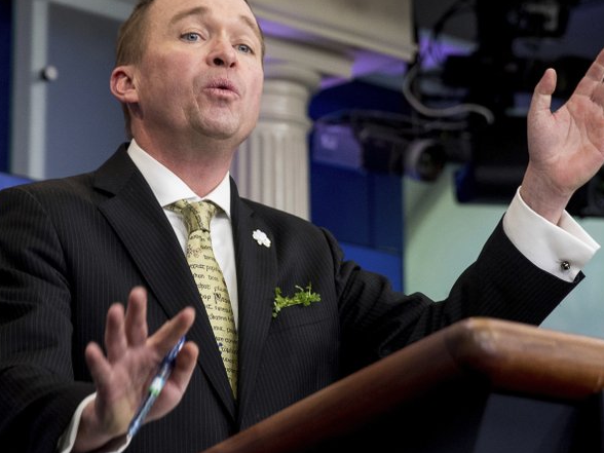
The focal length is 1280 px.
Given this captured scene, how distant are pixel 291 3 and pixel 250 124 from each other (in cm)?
264

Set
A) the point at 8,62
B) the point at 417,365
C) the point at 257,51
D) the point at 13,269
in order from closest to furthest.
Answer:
the point at 417,365 < the point at 13,269 < the point at 257,51 < the point at 8,62

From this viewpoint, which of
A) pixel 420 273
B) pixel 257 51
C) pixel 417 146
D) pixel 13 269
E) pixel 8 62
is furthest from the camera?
pixel 420 273

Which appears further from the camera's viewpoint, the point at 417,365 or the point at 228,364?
the point at 228,364

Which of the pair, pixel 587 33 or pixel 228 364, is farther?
pixel 587 33

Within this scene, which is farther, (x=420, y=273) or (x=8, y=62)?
(x=420, y=273)

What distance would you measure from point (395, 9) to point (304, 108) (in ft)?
1.68

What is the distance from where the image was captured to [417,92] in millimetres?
5992

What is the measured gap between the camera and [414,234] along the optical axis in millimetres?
7385

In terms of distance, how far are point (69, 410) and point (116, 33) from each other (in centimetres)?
319

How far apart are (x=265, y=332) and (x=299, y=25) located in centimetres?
299

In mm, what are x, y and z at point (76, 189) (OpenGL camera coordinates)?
(-305, 50, -1722)

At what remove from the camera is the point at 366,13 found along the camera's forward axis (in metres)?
4.74

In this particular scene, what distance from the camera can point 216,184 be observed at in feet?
6.17

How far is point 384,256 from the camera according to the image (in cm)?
427

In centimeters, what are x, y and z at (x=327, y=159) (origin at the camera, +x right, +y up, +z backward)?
(12, 31, -591)

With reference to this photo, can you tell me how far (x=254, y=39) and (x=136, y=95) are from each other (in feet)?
0.68

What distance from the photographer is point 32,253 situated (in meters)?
1.54

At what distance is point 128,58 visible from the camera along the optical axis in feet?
6.77

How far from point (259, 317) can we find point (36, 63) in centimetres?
252

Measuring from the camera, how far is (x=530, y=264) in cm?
158

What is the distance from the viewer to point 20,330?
139 centimetres

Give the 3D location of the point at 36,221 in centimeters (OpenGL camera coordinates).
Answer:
(-33, 1, -160)
